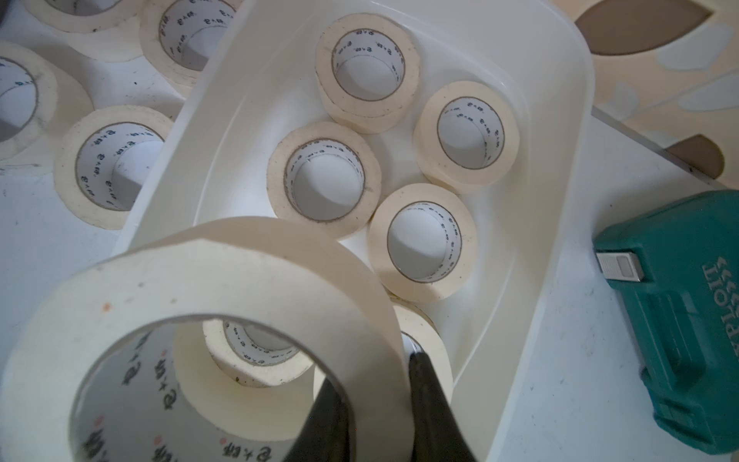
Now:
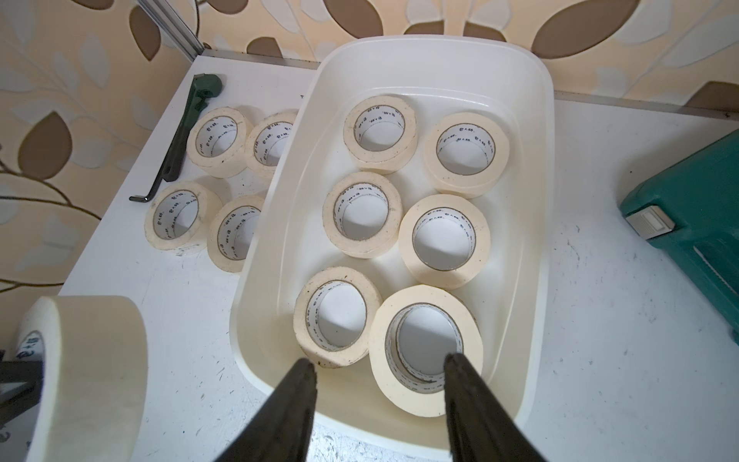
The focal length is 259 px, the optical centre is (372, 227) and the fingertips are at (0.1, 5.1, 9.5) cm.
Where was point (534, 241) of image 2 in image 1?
[529, 270]
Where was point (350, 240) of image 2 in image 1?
[304, 219]
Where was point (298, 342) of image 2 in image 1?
[208, 348]
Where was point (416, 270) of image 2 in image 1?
[383, 274]
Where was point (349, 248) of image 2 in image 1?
[301, 230]
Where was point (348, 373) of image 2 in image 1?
[277, 390]
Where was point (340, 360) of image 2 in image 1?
[268, 379]
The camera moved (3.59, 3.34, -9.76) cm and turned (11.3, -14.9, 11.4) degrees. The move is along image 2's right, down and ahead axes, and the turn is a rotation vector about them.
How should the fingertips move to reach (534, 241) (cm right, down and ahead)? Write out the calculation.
In image 1: (529, 270)
Lens distortion: small
Corrected for the turn = (529, 270) rotated by (-11.3, 14.9, -11.4) degrees = (667, 292)
Parallax in x = 667 - 534 = 133 px
Pixels from centre = 667 - 372 = 295 px
Depth = (focal length · move right - pixels from centre · move ahead) / parallax = (259 · 3.59 - 295 · (-9.76)) / 133 = (929.81 - (-2879.2)) / 133 = 3809.01 / 133 = 28.6 cm
Right of the camera = (x - centre x) · depth / focal length = (534 - 372) · 28.6 / 259 = 17.9 cm
Down from the camera = (y - centre y) · depth / focal length = (241 - 227) · 28.6 / 259 = 1.5 cm
From the fingertips = (right, down, depth) - fingertips = (17.9, 1.5, 28.6) - (0.1, 5.1, 9.5) = (17.8, -3.6, 19.1) cm
Between the fingers? no
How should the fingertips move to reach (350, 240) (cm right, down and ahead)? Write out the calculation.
In image 1: (304, 219)
Lens distortion: small
Corrected for the turn = (304, 219) rotated by (-11.3, 14.9, -11.4) degrees = (377, 277)
Parallax in y = 277 - 240 = 37 px
Pixels from centre = 277 - 227 = 50 px
Depth = (focal length · move down - pixels from centre · move ahead) / parallax = (259 · 3.34 - 50 · (-9.76)) / 37 = (865.06 - (-488)) / 37 = 1353.06 / 37 = 36.6 cm
Right of the camera = (x - centre x) · depth / focal length = (350 - 372) · 36.6 / 259 = -3.1 cm
Down from the camera = (y - centre y) · depth / focal length = (240 - 227) · 36.6 / 259 = 1.8 cm
From the fingertips = (right, down, depth) - fingertips = (-3.1, 1.8, 36.6) - (0.1, 5.1, 9.5) = (-3.2, -3.3, 27.1) cm
Between the fingers? no
